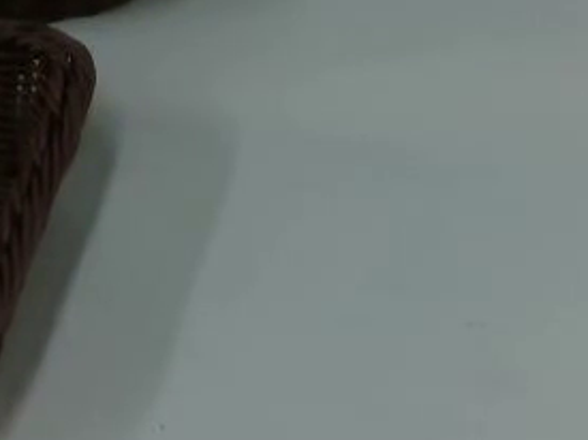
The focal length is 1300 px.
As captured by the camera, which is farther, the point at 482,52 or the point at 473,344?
the point at 482,52

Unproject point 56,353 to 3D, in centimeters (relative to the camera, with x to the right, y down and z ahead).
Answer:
(-9.0, 5.1, 49.5)

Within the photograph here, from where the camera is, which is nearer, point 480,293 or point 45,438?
point 45,438

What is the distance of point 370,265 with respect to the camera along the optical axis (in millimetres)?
515

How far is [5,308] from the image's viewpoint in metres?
0.451

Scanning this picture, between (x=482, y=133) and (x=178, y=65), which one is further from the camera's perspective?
(x=178, y=65)

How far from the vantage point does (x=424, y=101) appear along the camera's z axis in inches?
22.82

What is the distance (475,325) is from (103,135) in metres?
0.192

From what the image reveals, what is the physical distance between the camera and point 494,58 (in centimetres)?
59.7

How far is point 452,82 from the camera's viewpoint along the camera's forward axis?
0.587m

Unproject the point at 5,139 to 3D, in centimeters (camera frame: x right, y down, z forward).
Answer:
(-11.8, -3.2, 54.4)

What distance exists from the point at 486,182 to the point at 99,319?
6.65 inches

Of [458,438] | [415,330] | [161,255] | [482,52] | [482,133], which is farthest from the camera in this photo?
[482,52]

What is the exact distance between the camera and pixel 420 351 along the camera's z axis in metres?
0.484

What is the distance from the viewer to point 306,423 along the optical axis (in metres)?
0.464

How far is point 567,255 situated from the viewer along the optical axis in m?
0.511

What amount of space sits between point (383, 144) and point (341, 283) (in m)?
0.081

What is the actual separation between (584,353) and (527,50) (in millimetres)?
176

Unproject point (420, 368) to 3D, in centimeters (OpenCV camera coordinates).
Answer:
(4.7, 5.5, 47.8)

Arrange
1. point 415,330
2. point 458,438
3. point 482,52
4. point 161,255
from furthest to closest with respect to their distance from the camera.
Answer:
point 482,52
point 161,255
point 415,330
point 458,438

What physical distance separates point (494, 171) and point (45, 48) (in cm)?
18.8

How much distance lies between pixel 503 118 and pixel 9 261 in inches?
9.01

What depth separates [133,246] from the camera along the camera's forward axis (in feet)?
1.742
